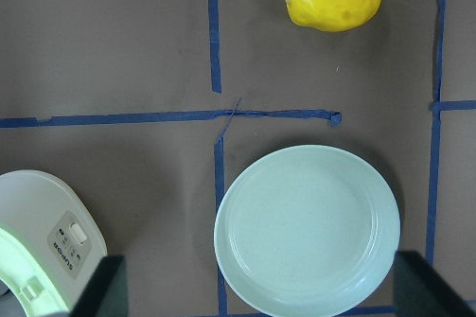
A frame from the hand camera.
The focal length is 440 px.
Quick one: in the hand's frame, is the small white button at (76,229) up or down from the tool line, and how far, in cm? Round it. down 8 cm
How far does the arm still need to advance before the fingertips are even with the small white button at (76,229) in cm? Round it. 23 cm
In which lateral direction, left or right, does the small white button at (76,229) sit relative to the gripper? left
